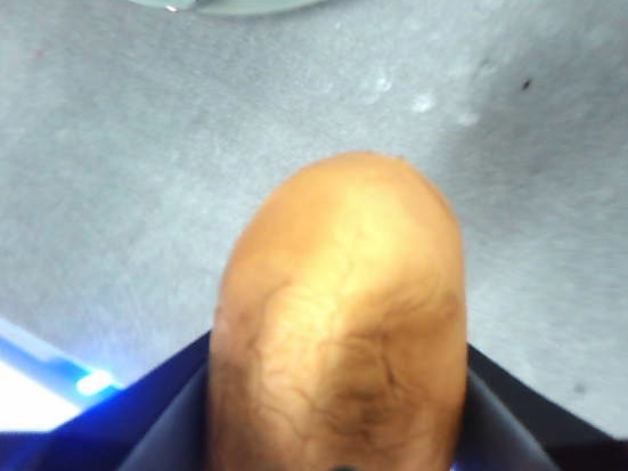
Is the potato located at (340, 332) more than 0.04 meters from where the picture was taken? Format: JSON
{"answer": true}
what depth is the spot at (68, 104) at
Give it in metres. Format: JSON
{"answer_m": 0.295}
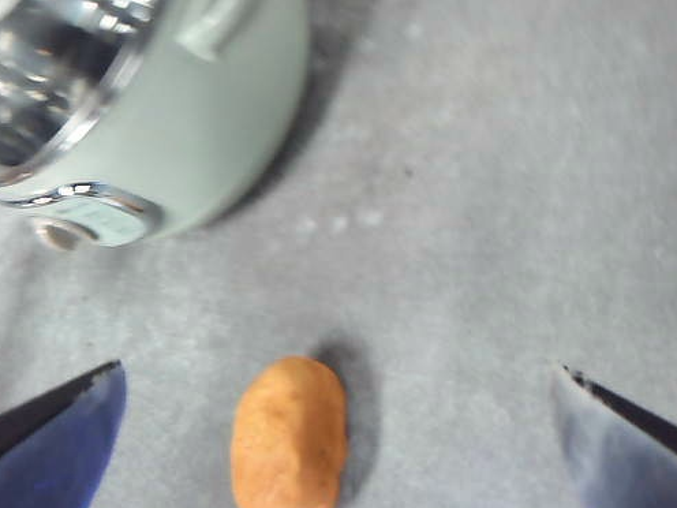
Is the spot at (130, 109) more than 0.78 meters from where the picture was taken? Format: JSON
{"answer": false}
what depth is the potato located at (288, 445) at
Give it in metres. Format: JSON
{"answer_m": 0.314}
